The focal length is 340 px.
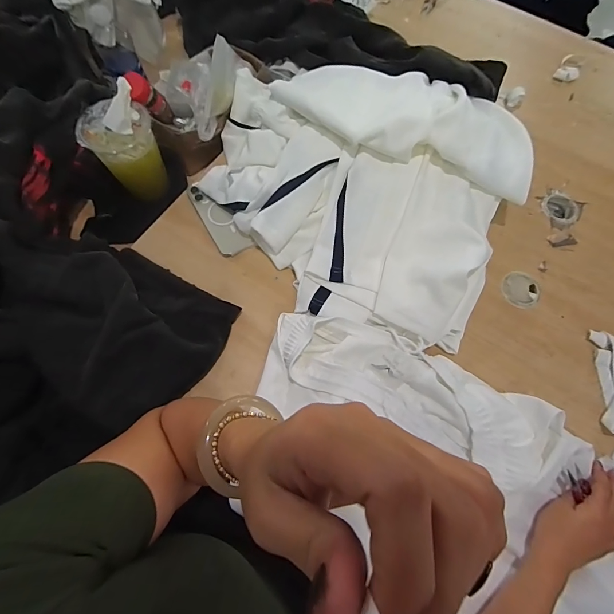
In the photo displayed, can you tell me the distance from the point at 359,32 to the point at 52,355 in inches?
29.92

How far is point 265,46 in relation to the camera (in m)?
0.701

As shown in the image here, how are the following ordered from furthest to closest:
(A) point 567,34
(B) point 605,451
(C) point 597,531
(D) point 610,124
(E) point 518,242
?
(A) point 567,34
(D) point 610,124
(E) point 518,242
(B) point 605,451
(C) point 597,531

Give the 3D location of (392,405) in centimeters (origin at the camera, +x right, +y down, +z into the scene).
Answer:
(12.6, 14.4, 49.7)

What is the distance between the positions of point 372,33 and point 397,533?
0.799 m

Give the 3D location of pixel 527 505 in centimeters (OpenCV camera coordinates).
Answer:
(30.3, 27.2, 46.6)

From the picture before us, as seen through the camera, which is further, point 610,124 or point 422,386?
point 610,124

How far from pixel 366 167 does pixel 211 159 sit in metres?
0.324

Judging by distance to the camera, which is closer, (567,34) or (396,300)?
(396,300)

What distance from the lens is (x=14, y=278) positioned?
0.484 metres

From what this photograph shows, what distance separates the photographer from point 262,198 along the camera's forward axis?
21.87 inches

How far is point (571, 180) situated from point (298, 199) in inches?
21.43

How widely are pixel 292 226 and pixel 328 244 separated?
68 mm

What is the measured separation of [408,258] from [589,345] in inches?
12.90

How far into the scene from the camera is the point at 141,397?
0.481 m

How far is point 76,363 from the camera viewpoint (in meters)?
0.458

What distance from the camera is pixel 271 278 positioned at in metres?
0.577

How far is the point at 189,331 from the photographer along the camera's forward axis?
510mm

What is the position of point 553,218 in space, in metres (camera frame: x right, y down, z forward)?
(0.459, -0.165, 0.631)

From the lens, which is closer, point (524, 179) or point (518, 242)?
point (524, 179)

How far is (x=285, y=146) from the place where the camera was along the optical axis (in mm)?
584

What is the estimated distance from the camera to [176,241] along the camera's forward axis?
0.591 m

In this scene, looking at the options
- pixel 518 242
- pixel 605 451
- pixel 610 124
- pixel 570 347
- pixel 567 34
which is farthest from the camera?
pixel 567 34
